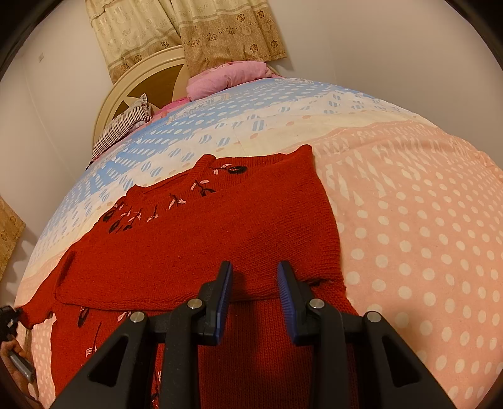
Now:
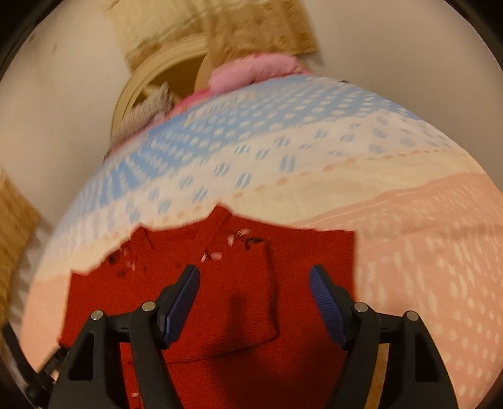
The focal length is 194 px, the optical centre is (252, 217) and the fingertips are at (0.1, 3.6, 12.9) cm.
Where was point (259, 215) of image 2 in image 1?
[238, 155]
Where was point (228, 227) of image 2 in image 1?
[213, 165]
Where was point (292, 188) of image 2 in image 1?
[262, 138]
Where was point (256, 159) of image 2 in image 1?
[233, 128]
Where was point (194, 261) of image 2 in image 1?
[185, 191]
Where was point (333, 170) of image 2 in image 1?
[293, 124]
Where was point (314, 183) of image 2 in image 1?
[279, 132]
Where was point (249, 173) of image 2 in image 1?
[228, 137]
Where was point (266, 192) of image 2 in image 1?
[242, 144]
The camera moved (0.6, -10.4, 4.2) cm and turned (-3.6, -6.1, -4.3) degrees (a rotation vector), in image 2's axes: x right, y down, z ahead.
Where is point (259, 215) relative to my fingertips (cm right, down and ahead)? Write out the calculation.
Match in image 1: (238, 155)
Lens distortion: small
Corrected for the turn = (238, 155) rotated by (3.6, 6.1, 4.3) degrees = (264, 141)
Shift in y = 141 - 215 = -74 px
Pixels from centre = 141 - 217 = -76 px
Depth = (focal length * move down - pixels from centre * move ahead) / shift = (194 * (-10.4) - (-76) * 4.2) / (-74) = (-2017.6 - (-319.2)) / (-74) = -1698.4 / (-74) = 23.0 cm
Right of the camera = (x - centre x) * depth / focal length = (259 - 252) * 23.0 / 194 = 0.8 cm
Down from the camera = (y - centre y) * depth / focal length = (215 - 217) * 23.0 / 194 = -0.2 cm
Offset = (right, down, depth) - fingertips = (0.8, -0.2, 23.0) - (0.1, 3.6, 12.9) = (0.7, -3.8, 10.1) cm
Is that point where the fingertips would close? no
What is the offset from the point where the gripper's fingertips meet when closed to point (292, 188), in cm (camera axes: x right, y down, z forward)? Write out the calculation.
Match in image 1: (262, 138)
Lens distortion: too large to triangulate
Depth by eye: about 23.0 cm
Right of the camera = (x - centre x) * depth / focal length = (292 - 252) * 23.0 / 194 = 4.7 cm
Down from the camera = (y - centre y) * depth / focal length = (188 - 217) * 23.0 / 194 = -3.4 cm
Offset = (right, down, depth) - fingertips = (4.7, -3.4, 23.0) - (0.1, 3.6, 12.9) = (4.6, -7.0, 10.1) cm
Is that point where the fingertips would close? no
